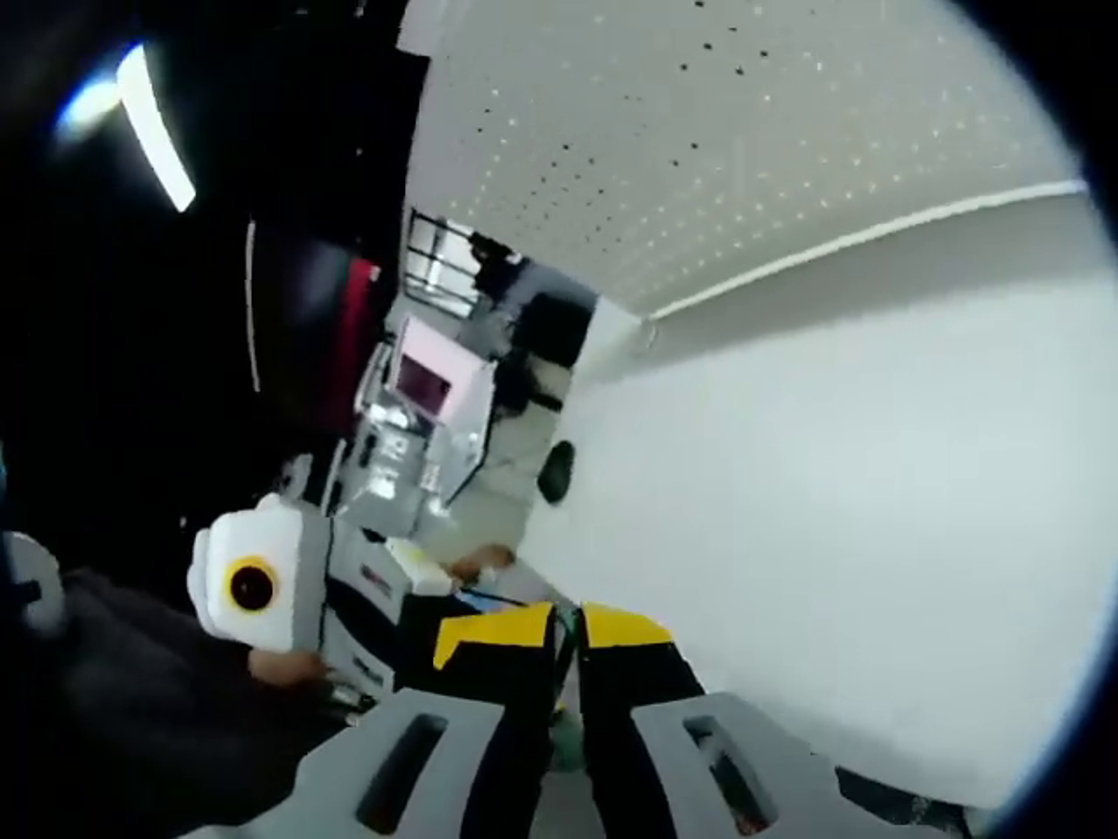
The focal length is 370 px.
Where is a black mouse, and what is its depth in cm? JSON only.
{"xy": [552, 481], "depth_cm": 54.7}
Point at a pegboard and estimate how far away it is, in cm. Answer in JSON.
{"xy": [661, 149], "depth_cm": 22.1}
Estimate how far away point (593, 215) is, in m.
0.327
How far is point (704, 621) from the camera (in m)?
0.247
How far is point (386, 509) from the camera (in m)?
5.143
